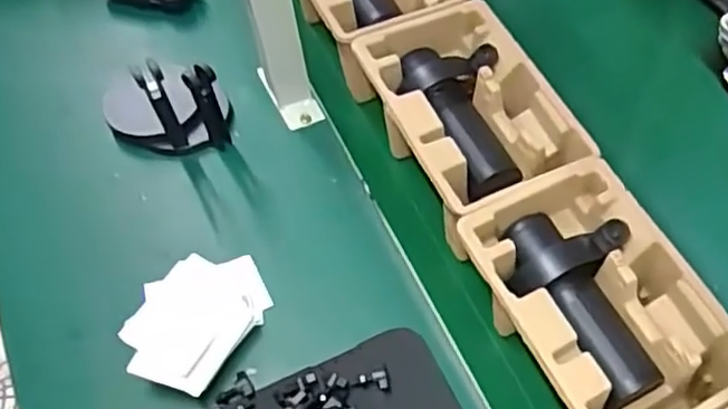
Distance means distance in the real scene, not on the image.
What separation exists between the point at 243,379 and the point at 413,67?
326mm

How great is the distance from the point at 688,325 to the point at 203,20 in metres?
0.638

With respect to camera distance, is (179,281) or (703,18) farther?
(703,18)

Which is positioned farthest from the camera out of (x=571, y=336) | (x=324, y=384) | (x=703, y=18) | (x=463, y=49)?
(x=703, y=18)

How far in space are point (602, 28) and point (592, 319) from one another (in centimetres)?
62.5

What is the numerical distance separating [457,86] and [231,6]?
32.5 cm

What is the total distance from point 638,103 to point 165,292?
71.5 centimetres

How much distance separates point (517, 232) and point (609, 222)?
0.076 m

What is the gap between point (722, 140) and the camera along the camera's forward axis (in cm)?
86.1

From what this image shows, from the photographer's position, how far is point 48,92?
0.856 m

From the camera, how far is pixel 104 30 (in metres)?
0.910

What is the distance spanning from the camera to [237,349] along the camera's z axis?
2.074 ft

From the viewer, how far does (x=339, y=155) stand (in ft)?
2.500

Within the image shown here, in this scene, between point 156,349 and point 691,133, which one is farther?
point 691,133

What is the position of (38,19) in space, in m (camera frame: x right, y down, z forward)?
(-0.380, -0.217, 0.924)

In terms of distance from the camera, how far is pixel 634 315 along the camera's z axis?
1.784 feet

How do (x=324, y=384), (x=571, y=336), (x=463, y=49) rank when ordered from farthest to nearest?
(x=463, y=49) > (x=324, y=384) > (x=571, y=336)

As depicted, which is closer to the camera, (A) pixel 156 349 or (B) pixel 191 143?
(A) pixel 156 349

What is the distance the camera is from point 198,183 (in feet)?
2.468

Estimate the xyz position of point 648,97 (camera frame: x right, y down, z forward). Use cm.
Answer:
(40.6, -15.3, 97.4)

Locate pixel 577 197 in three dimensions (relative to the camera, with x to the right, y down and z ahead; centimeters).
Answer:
(18.6, -0.6, 59.6)

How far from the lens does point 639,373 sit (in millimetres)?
523

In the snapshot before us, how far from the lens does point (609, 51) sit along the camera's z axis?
1.034 metres
